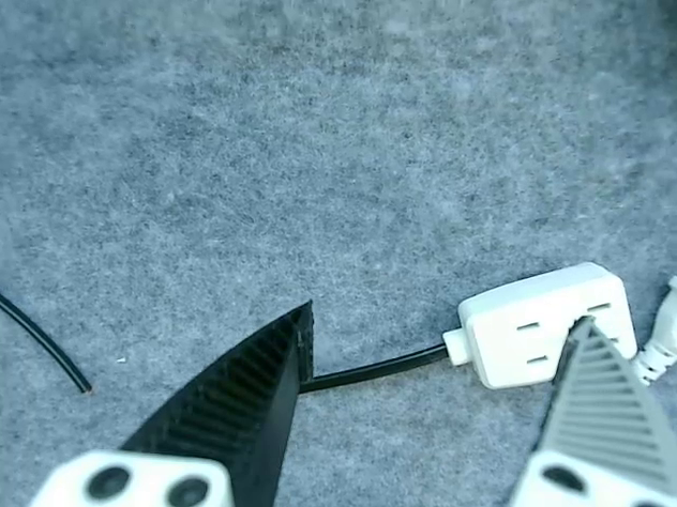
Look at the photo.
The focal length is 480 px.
Is pixel (303, 113) nearer to the camera than pixel (199, 436), or the other way round? Reply in plain English.
Answer:
Pixel (199, 436) is nearer the lens.
Which one is farther, camera-wise: the multi-socket outlet located at (544, 326) or pixel (254, 398)? Reply in plain English.
Answer:
The farther one is the multi-socket outlet located at (544, 326).
How distant is pixel (199, 436) from the multi-socket outlet located at (544, 326)? Reply in plain English.
Answer:
Around 11.0 cm.
What's the depth to pixel (520, 278)? Reply in plain English.
Answer:
Around 16.8 cm.
How far away from the viewer does pixel (511, 260) sit? Reply in plain English.
Answer:
16.6 cm or so.
How long would a straight line from pixel (541, 25) to pixel (254, 398) be? Reply in plain English.
Answer:
Around 14.0 cm, point to point.
Could you estimate how far pixel (327, 462) is from the camera? Reply in plain English.
Answer:
18.7 cm, roughly.
